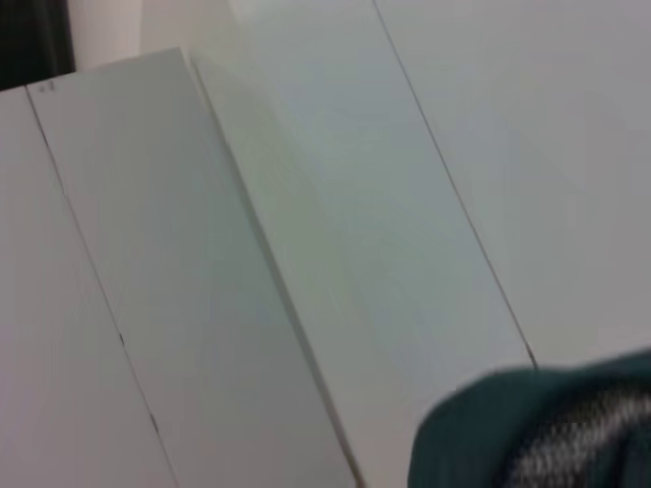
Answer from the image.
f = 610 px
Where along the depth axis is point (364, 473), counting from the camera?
Around 135.3 cm
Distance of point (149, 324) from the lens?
Around 148.8 cm
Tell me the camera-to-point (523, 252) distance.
Around 62.6 cm
